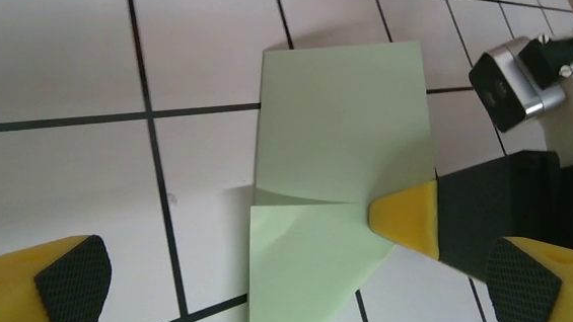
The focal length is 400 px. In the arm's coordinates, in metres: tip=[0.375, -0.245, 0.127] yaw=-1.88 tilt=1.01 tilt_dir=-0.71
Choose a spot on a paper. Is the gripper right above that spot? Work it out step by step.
Paper: pixel (340, 117)
Going straight down, the gripper lands at: (164, 274)
Offset right in the picture: about 0.080 m
Offset up in the picture: about 0.083 m
Picture right, in the arm's axes = (cos(yaw), sin(yaw)) = (cos(-1.88), sin(-1.88)) = (-0.304, -0.953)
Picture up, in the arm's axes = (-sin(yaw), cos(yaw)) = (0.953, -0.304)
Move = offset right * picture right + offset up * picture up = 0.080 * (-0.304, -0.953) + 0.083 * (0.953, -0.304) = (0.055, -0.101) m
New position = tip + move = (0.375, -0.245) + (0.055, -0.101) = (0.430, -0.346) m
Distance to move = sqrt(0.055^2 + (-0.101)^2) = 0.115 m
Lined up (within 0.02 m)? 0.115 >= 0.02, so no
